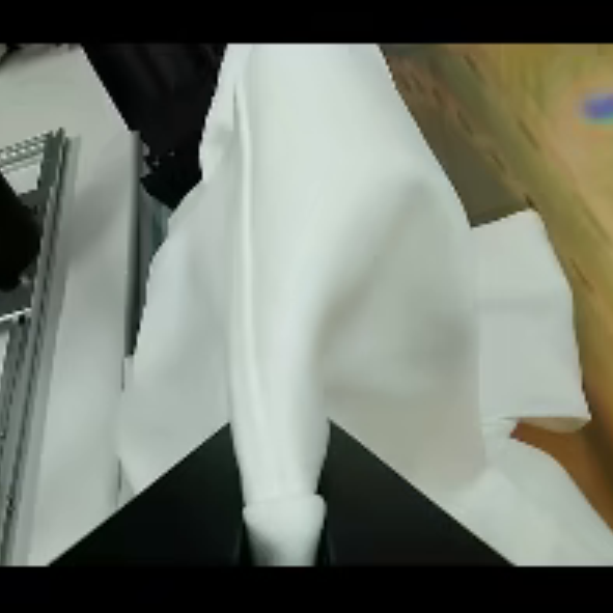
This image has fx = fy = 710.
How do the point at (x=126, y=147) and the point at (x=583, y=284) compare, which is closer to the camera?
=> the point at (x=583, y=284)
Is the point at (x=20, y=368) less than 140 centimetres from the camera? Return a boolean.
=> true
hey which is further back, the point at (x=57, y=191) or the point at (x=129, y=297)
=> the point at (x=57, y=191)
